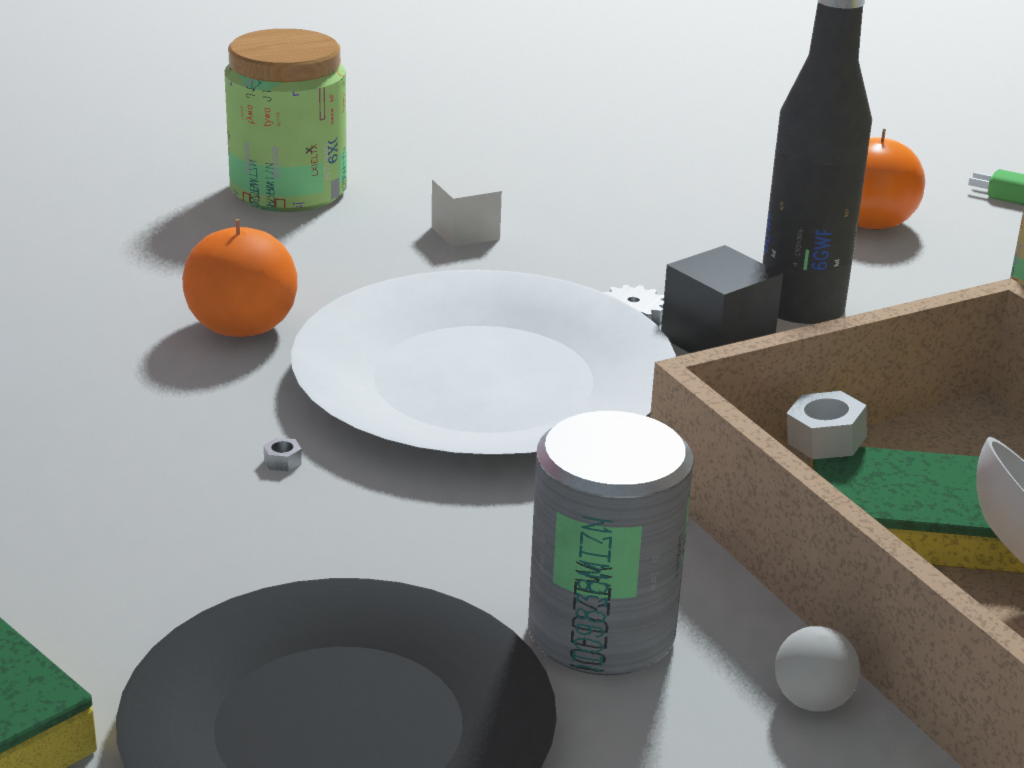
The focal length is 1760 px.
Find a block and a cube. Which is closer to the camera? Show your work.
Block: at (719, 300), depth ~ 110.7 cm
Cube: at (466, 209), depth ~ 126.5 cm
Depths: 110.7 < 126.5
Closer: block
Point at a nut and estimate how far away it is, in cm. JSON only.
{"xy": [282, 454], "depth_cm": 99.9}
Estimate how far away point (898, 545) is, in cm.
82.6
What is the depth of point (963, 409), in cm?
108.7
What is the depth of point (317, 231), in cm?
129.0
